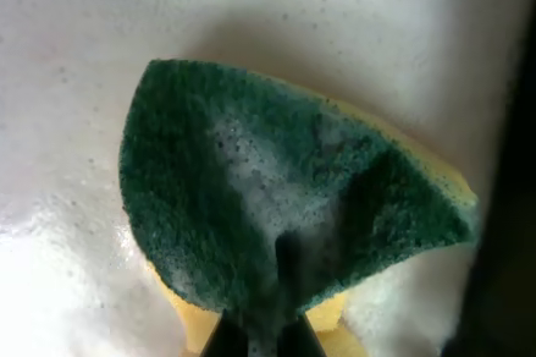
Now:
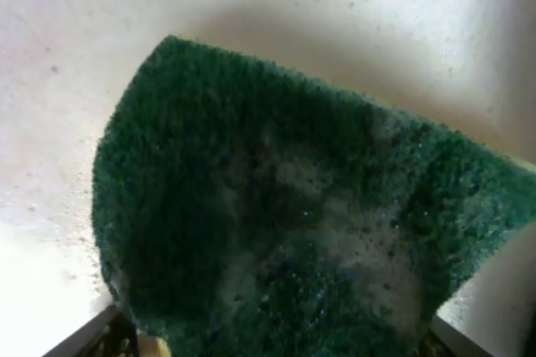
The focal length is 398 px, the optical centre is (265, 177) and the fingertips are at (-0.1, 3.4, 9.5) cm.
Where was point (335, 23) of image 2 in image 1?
[301, 43]
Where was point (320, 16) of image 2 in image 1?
[288, 35]
